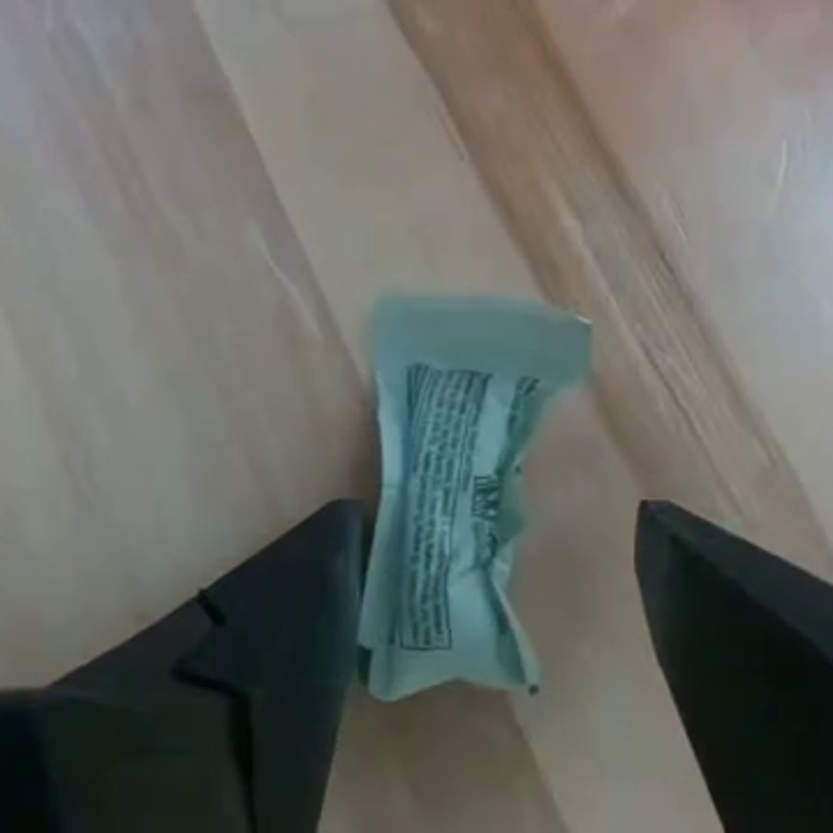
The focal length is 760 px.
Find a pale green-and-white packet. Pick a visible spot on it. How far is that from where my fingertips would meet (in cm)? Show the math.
Where the fingertips would meet: at (519, 542), depth ~ 10.9 cm
Pale green-and-white packet: at (477, 357), depth ~ 11.0 cm
Forward = object depth - fingertip depth = 11.0 - 10.9 = 0.1 cm
Right of the fingertips ~ -0.6 cm
Down from the fingertips ~ -2.7 cm
Total distance = sqrt(forward**2 + right**2 + down**2) = sqrt(0.1**2 + (-0.6)**2 + (-2.7)**2) = 2.8 cm
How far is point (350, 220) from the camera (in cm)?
11.7
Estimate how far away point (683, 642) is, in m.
0.093
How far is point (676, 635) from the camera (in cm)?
9.4
